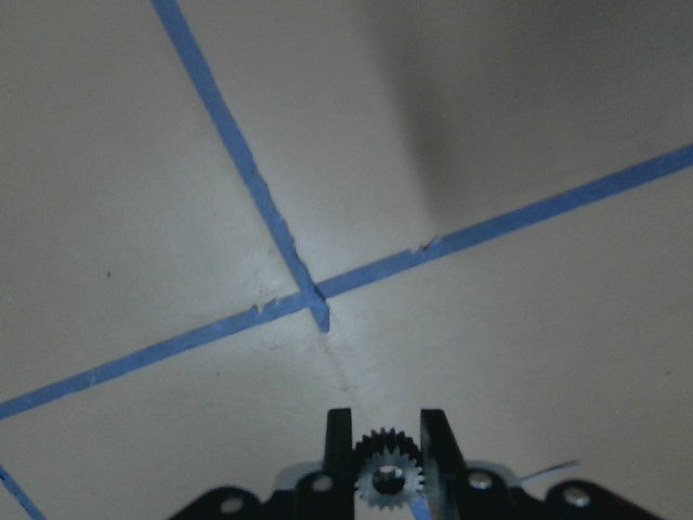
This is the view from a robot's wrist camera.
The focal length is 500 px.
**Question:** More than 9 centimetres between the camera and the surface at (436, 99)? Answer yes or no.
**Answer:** Yes.

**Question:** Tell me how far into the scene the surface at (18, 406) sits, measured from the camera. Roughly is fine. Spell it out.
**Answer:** Twenty-nine centimetres.

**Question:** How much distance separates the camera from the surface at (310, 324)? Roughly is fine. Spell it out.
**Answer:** Twenty-six centimetres.

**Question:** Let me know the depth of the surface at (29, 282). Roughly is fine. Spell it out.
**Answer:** Twenty-six centimetres.

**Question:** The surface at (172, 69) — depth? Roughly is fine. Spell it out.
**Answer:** Twenty-two centimetres.

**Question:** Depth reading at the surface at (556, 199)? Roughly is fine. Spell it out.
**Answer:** Twenty-three centimetres.

